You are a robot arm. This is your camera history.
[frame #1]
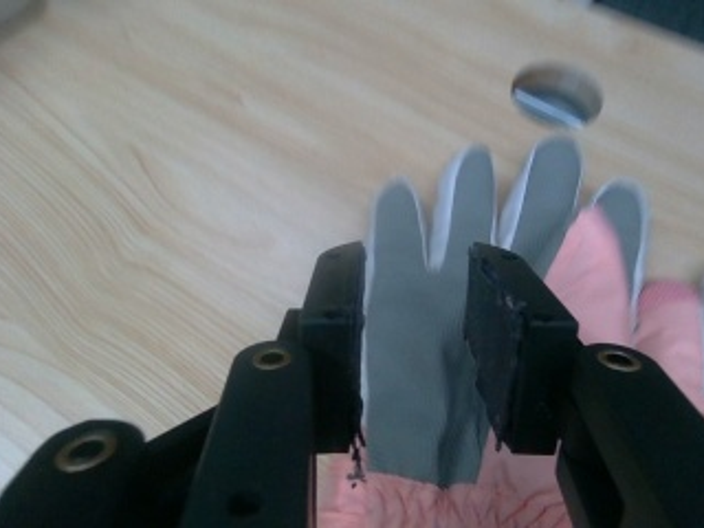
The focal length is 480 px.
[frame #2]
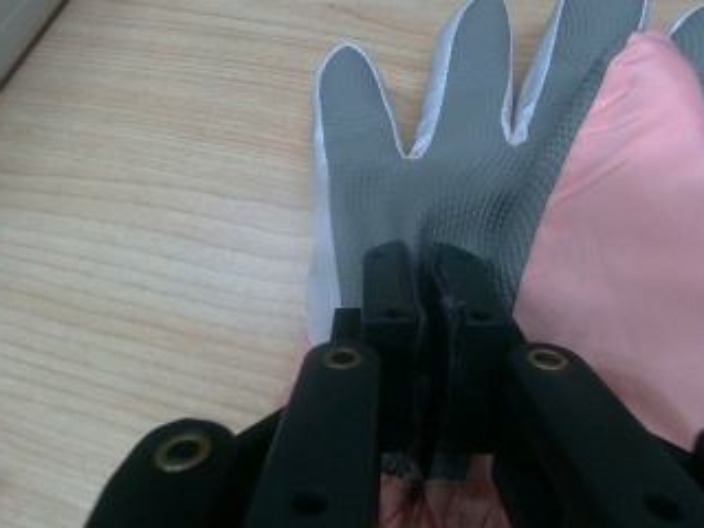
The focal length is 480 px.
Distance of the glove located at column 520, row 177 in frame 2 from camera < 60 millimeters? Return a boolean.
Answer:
false
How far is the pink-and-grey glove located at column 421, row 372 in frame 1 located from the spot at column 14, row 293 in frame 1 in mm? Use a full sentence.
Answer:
Measured in 3D, the distance from the pink-and-grey glove located at column 421, row 372 in frame 1 to the spot at column 14, row 293 in frame 1 is 183 millimeters.
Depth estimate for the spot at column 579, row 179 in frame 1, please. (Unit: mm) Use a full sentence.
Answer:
In camera coordinates, the spot at column 579, row 179 in frame 1 has a depth of 197 millimeters.
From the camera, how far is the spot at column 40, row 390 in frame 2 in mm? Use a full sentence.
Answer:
Looking through the camera, the spot at column 40, row 390 in frame 2 is about 145 millimeters away.
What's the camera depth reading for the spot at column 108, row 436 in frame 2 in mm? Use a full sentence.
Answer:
The camera sees the spot at column 108, row 436 in frame 2 at a depth of 135 millimeters.
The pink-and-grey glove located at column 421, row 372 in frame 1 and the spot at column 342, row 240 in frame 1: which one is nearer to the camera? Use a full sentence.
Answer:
For the pink-and-grey glove located at column 421, row 372 in frame 1 versus the spot at column 342, row 240 in frame 1, closer to the camera is the pink-and-grey glove located at column 421, row 372 in frame 1.
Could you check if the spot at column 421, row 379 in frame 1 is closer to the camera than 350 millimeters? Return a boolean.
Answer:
true
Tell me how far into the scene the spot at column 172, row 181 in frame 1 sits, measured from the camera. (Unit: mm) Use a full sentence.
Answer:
In camera coordinates, the spot at column 172, row 181 in frame 1 has a depth of 241 millimeters.
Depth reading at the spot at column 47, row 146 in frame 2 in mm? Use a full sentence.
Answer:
Measured from the camera, the spot at column 47, row 146 in frame 2 is 192 millimeters away.
